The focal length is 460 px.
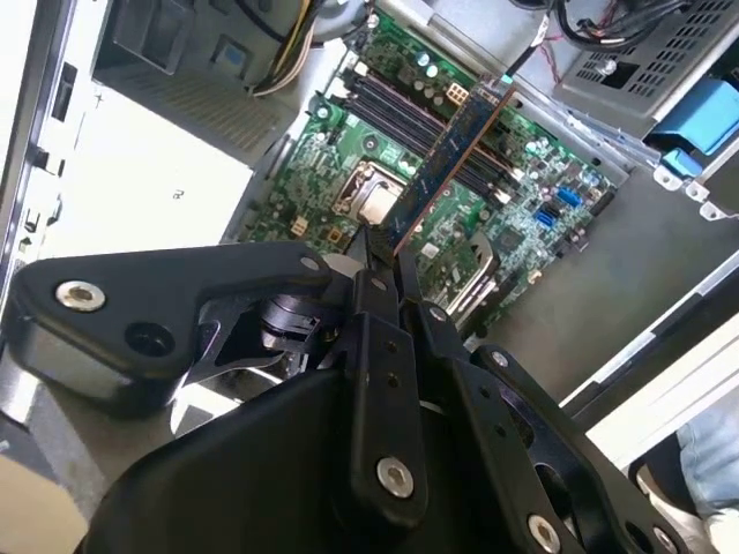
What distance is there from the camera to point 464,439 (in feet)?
0.265

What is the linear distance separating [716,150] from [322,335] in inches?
8.85

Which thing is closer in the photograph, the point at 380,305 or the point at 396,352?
the point at 396,352

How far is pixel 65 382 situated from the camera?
63mm

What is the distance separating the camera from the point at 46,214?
0.760 ft

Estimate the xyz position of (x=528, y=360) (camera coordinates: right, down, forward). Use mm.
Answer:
(134, 71, 380)

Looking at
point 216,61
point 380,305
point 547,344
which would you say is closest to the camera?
point 380,305

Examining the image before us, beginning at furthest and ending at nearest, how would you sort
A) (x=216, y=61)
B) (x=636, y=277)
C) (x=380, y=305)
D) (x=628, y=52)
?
(x=216, y=61)
(x=636, y=277)
(x=628, y=52)
(x=380, y=305)

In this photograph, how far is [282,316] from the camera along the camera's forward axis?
0.354 feet

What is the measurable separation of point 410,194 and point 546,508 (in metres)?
0.110

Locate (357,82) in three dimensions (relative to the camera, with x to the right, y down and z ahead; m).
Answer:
(-0.008, -0.138, 0.324)

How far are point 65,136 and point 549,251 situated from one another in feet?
1.185

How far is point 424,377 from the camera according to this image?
105mm

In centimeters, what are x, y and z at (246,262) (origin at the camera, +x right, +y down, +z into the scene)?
(-2.6, -0.3, 9.9)

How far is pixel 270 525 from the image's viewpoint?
5.6cm

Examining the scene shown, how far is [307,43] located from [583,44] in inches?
7.30

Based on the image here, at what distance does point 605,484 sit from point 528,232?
1.097 ft

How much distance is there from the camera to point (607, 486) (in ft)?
0.279

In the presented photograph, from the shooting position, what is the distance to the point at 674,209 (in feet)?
1.037

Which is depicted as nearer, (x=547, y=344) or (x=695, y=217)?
(x=695, y=217)

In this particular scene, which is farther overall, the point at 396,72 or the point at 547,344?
the point at 547,344

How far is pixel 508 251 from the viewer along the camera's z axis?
1.331ft

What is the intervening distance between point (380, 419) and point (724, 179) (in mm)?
252
